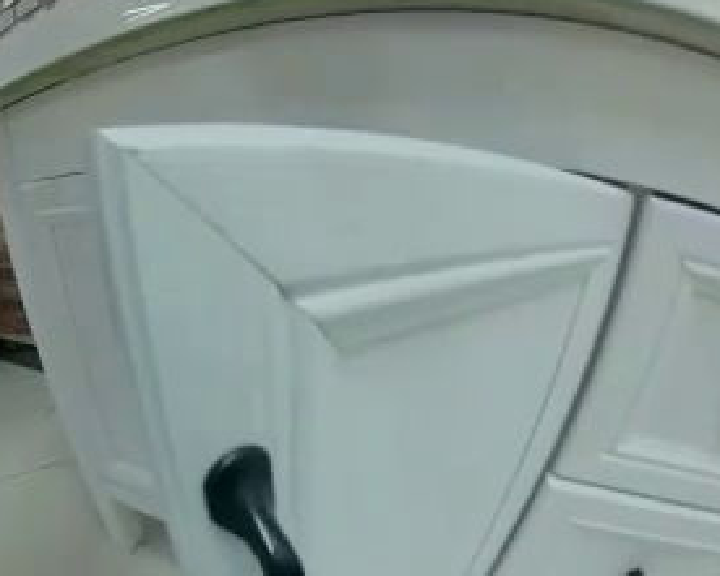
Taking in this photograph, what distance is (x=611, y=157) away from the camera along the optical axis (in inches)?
9.13

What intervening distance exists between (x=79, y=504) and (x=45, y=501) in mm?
94

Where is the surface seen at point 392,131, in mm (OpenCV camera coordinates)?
(22, -102, 262)

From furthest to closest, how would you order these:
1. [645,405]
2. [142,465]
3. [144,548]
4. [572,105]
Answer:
1. [144,548]
2. [142,465]
3. [645,405]
4. [572,105]

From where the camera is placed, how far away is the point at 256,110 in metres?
0.279

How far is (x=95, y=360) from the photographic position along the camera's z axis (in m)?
0.410

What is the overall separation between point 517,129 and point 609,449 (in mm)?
242

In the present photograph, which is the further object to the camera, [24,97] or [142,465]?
[142,465]

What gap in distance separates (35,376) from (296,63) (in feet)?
4.842

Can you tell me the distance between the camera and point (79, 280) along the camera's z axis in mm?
377

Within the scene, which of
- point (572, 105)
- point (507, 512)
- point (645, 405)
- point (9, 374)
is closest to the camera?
point (572, 105)

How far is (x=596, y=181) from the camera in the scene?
9.40 inches

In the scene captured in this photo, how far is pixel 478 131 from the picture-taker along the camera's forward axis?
249 millimetres

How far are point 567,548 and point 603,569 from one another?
0.054 meters

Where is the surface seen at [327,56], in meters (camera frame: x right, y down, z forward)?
(-0.017, -0.154, 0.257)

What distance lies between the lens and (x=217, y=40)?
268 millimetres

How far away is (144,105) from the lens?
0.298 m

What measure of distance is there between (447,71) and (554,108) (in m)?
0.066

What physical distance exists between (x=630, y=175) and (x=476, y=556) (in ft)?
1.072

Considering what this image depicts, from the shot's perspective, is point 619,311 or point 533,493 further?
point 533,493

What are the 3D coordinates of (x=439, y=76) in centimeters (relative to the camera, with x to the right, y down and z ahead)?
(5.1, -13.1, 24.5)

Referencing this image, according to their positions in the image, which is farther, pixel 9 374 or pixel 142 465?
pixel 9 374

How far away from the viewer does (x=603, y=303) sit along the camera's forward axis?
253 millimetres
